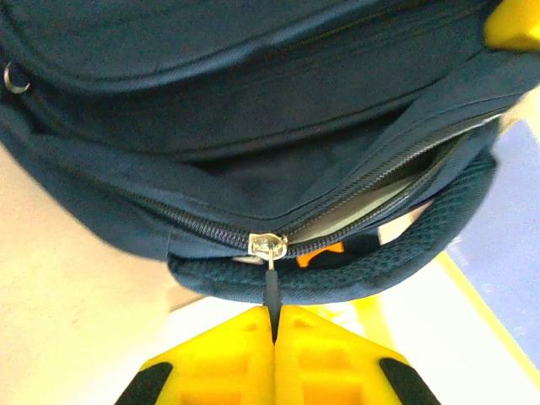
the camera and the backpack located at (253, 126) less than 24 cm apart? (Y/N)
Y.

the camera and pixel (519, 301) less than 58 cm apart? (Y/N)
Y.

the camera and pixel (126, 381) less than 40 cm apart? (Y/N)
Y.

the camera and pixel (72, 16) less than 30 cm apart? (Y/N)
Y.

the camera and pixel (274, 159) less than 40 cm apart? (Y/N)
Y.

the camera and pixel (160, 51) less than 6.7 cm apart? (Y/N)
N.

